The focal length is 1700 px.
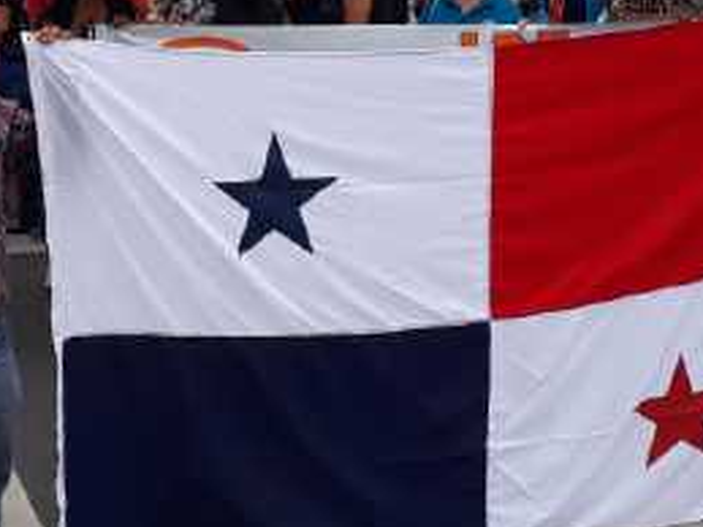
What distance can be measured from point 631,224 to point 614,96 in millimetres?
388

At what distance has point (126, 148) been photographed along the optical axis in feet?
14.8

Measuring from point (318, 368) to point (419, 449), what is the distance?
41 centimetres

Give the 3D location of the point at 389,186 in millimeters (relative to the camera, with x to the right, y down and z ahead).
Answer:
(107, -223, 4916)

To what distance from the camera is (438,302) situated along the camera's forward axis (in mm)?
4998

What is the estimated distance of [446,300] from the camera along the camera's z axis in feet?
16.4

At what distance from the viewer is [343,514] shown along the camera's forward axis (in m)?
4.98

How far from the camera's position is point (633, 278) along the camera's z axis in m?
5.24

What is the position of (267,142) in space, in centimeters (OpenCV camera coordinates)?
(-23, -33, 472)

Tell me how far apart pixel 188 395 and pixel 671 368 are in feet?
5.08

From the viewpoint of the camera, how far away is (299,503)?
16.1 feet

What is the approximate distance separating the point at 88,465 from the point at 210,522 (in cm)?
42

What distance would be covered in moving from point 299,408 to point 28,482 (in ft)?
5.05

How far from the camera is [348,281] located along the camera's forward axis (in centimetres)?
488

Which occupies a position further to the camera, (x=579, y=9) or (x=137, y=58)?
(x=579, y=9)

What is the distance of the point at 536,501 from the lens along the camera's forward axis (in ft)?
17.2

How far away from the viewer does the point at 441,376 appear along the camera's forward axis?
16.5 ft

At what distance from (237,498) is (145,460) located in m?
0.31

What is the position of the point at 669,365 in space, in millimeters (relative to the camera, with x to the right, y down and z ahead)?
(953, 303, 5313)

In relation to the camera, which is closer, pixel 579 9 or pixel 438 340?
pixel 438 340
